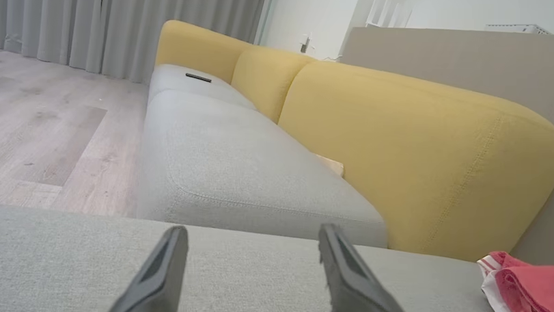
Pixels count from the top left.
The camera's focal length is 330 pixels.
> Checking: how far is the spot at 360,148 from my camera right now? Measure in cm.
~108.8 cm
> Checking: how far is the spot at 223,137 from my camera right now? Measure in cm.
~93.2 cm
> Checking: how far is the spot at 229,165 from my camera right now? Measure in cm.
~74.4 cm
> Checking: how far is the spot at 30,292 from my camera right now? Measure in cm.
~23.6 cm
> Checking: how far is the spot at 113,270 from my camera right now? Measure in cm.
~29.1 cm
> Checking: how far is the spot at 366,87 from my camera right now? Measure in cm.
~117.5 cm
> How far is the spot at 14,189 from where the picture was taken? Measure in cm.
~100.1 cm
